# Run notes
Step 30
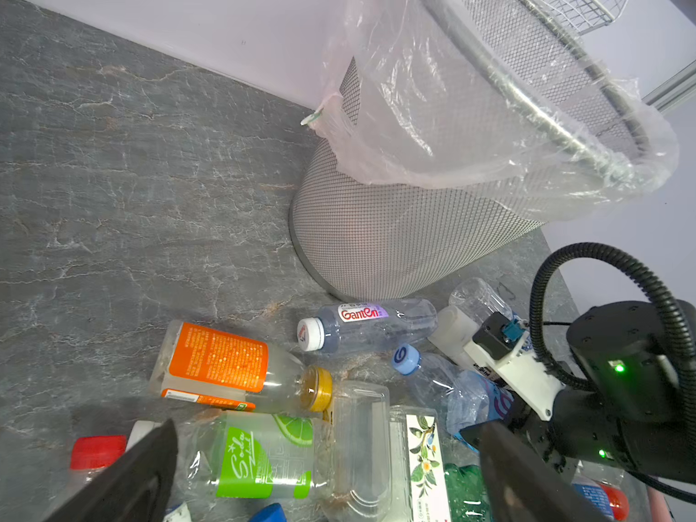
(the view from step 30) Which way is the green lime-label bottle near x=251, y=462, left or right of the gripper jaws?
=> left
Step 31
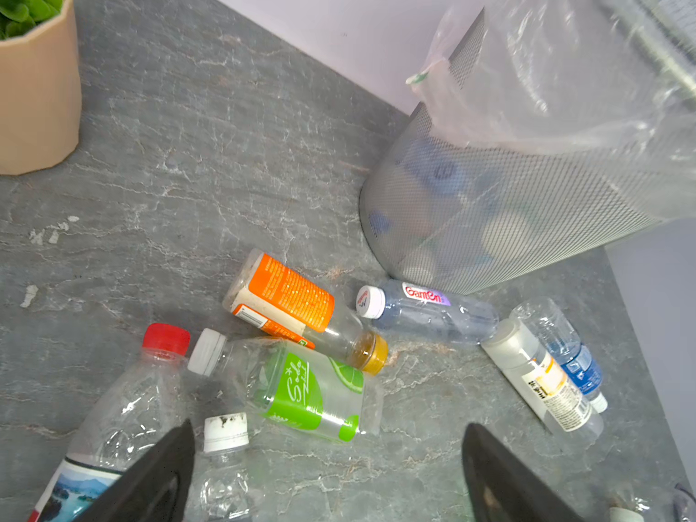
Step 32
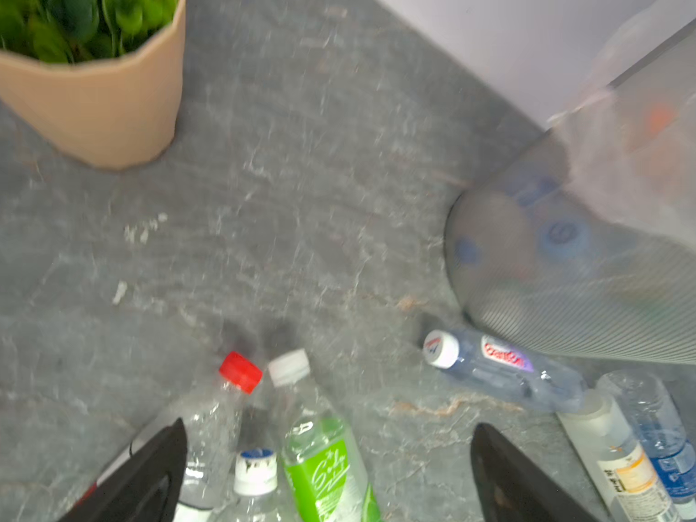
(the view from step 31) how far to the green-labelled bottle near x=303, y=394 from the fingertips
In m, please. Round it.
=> 0.15
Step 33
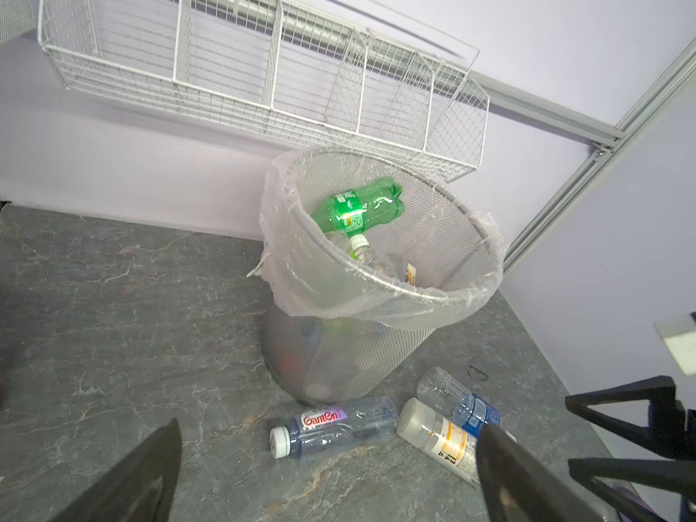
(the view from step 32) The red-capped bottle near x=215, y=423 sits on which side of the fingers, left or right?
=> left
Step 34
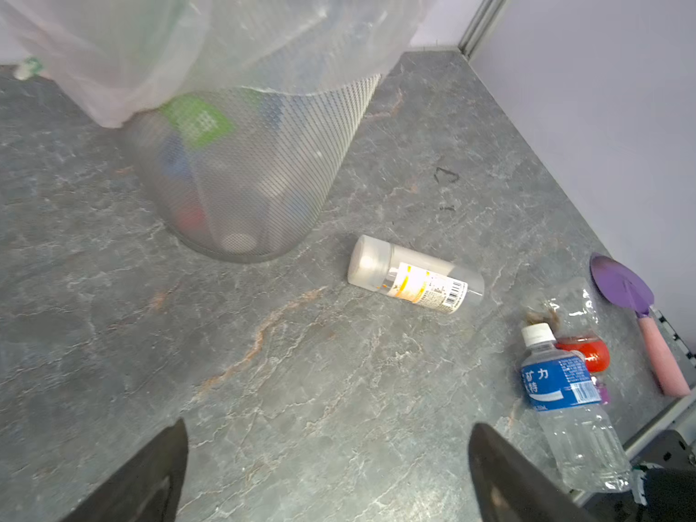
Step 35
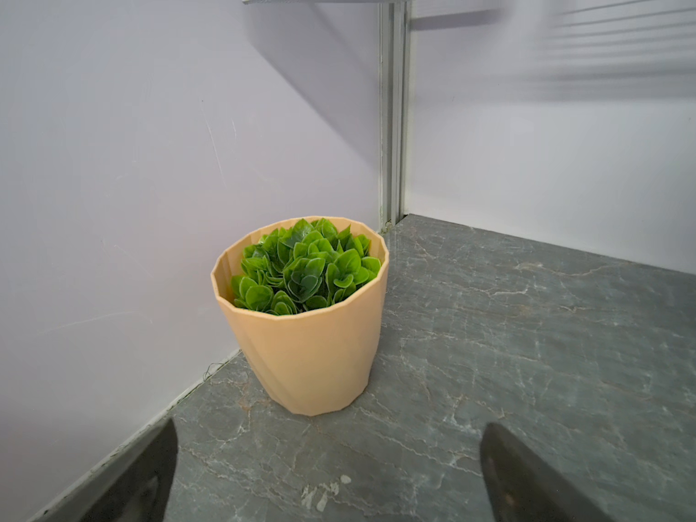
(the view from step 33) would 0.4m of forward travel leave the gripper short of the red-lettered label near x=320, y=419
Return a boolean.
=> false
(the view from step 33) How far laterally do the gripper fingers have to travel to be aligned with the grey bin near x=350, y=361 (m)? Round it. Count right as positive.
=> 0.04
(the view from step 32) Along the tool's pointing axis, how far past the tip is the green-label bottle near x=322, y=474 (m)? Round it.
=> 0.07
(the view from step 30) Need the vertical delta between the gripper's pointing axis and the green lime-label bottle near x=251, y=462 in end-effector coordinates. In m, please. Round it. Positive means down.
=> 0.14
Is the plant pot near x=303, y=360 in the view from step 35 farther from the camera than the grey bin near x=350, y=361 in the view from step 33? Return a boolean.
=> false
